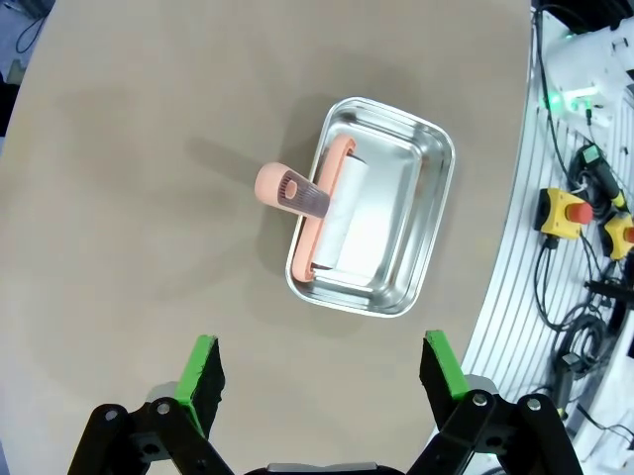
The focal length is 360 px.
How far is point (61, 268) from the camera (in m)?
0.32
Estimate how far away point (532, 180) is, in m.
0.56
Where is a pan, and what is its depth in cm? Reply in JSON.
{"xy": [396, 178], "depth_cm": 36.6}
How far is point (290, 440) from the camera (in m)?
0.38
